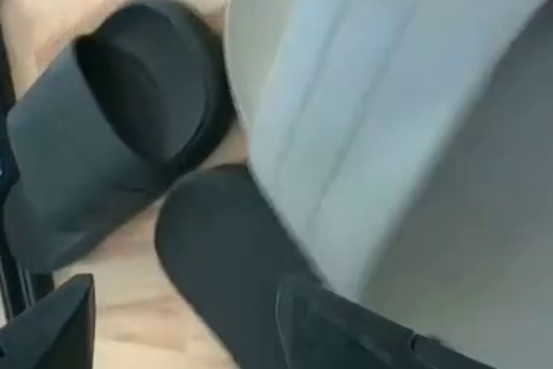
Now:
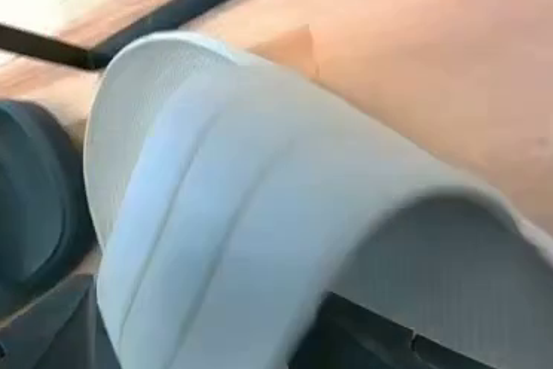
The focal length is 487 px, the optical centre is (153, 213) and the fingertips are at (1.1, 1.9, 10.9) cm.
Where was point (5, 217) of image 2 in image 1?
[148, 107]
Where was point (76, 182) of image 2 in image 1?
[216, 64]
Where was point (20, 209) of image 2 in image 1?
[162, 98]
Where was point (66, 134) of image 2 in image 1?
[204, 23]
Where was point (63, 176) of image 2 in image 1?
[206, 58]
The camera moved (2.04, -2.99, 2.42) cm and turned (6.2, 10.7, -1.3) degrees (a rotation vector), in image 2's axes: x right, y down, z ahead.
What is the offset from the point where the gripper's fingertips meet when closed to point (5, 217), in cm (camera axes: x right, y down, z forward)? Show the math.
Same point in image 1: (148, 107)
Lens distortion: small
Corrected for the turn = (148, 107) rotated by (-6.2, -10.7, 1.3) degrees = (58, 159)
Disparity in y = 159 - 217 = -58 px
Pixels from centre = 159 - 213 = -54 px
Depth = (focal length × move down - pixels from centre × move ahead) / disparity = (487 × (-2.99) - (-54) × 2.42) / (-58) = (-1456.13 - (-130.68)) / (-58) = -1325.45 / (-58) = 22.9 cm
Right of the camera = (x - centre x) × depth / focal length = (5 - 153) × 22.9 / 487 = -7.0 cm
Down from the camera = (y - centre y) × depth / focal length = (217 - 213) × 22.9 / 487 = 0.2 cm
Offset = (right, down, depth) - fingertips = (-7.0, 0.2, 22.9) - (1.1, 1.9, 10.9) = (-8.1, -1.7, 12.0) cm
Is that point where the fingertips would close? no
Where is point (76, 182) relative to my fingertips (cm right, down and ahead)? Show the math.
Same point in image 1: (216, 64)
Lens distortion: small
Corrected for the turn = (216, 64) rotated by (-6.2, -10.7, 1.3) degrees = (127, 121)
Disparity in y = 121 - 182 = -61 px
Pixels from centre = 121 - 213 = -92 px
Depth = (focal length × move down - pixels from centre × move ahead) / disparity = (487 × (-2.99) - (-92) × 2.42) / (-61) = (-1456.13 - (-222.64)) / (-61) = -1233.49 / (-61) = 20.2 cm
Right of the camera = (x - centre x) × depth / focal length = (76 - 153) × 20.2 / 487 = -3.2 cm
Down from the camera = (y - centre y) × depth / focal length = (182 - 213) × 20.2 / 487 = -1.3 cm
Offset = (right, down, depth) - fingertips = (-3.2, -1.3, 20.2) - (1.1, 1.9, 10.9) = (-4.3, -3.2, 9.3) cm
Is that point where the fingertips would close? no
